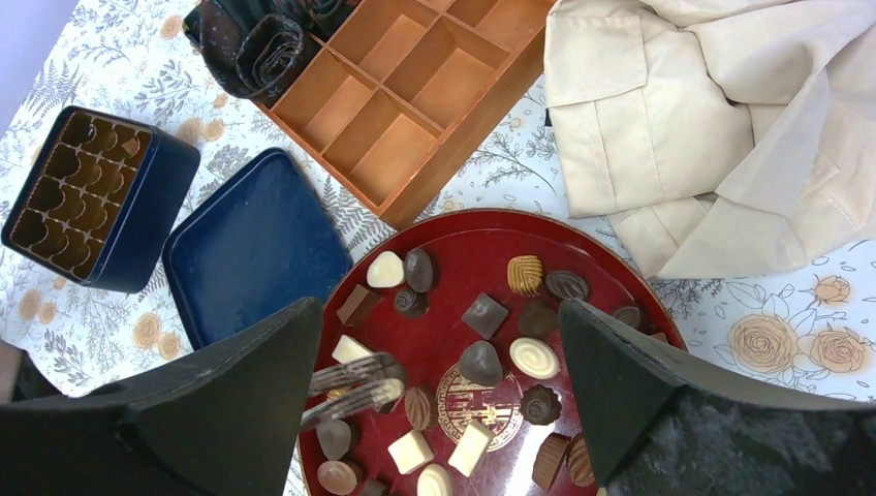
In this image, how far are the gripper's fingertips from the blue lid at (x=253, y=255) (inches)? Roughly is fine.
Something like 14 inches.
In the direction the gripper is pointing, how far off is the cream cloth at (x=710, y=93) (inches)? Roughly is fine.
8 inches or so.
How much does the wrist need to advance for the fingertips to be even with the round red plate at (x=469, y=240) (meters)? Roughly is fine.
Around 0.17 meters forward.
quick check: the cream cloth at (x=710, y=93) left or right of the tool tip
Right, no doubt.
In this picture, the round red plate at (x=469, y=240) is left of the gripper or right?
For the round red plate at (x=469, y=240), it's right.
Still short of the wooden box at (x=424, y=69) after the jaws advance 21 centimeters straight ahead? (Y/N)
Y
